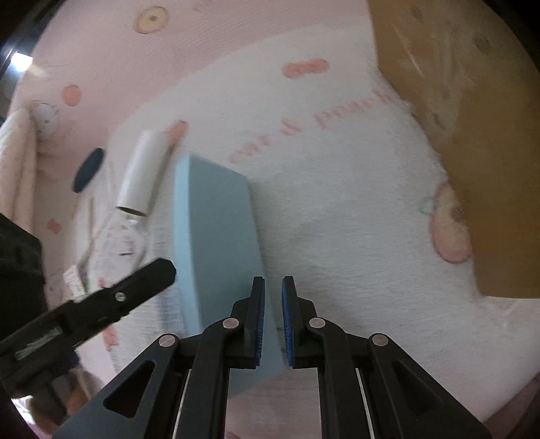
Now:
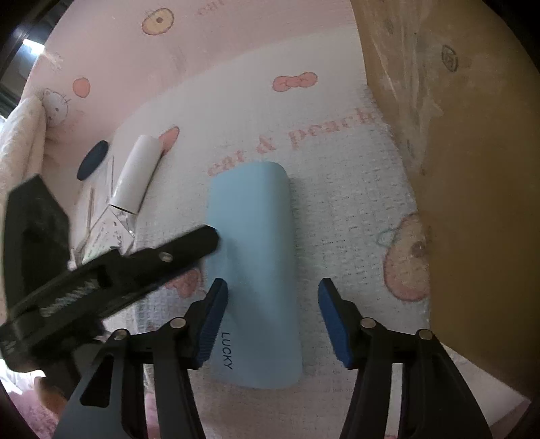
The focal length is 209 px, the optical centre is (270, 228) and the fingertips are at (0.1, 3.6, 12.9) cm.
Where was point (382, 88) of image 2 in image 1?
[401, 69]
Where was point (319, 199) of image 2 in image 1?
[358, 174]
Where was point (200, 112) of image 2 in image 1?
[208, 105]
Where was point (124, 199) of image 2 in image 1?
[133, 201]
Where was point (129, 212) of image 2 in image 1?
[139, 214]
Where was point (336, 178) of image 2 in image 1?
[370, 154]
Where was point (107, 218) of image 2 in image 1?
[114, 223]
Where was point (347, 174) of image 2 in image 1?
[380, 150]
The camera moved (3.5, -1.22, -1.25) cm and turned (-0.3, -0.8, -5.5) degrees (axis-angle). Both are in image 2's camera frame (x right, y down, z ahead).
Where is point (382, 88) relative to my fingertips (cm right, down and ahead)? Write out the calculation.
In image 1: (401, 69)
Lens distortion: too large to triangulate
Depth: about 12.3 cm
Right of the camera: about 9.1 cm
Down from the camera: about -11.4 cm
From the fingertips = (right, down, depth) - fingertips = (9.1, -11.4, 12.3) - (0.1, 3.6, 12.9) = (9.0, -15.0, -0.6) cm
Between the fingers? no
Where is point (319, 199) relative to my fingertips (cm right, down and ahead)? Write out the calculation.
In image 1: (358, 174)
Lens distortion: too large to triangulate
Depth: about 15.5 cm
Right of the camera = (x - centre x) * depth / focal length = (319 - 270) * 15.5 / 209 = 3.6 cm
Down from the camera = (y - centre y) * depth / focal length = (199 - 228) * 15.5 / 209 = -2.2 cm
From the fingertips = (right, down, depth) - fingertips = (3.6, -2.2, 15.5) - (0.1, 3.6, 12.9) = (3.5, -5.8, 2.6) cm
Between the fingers? no
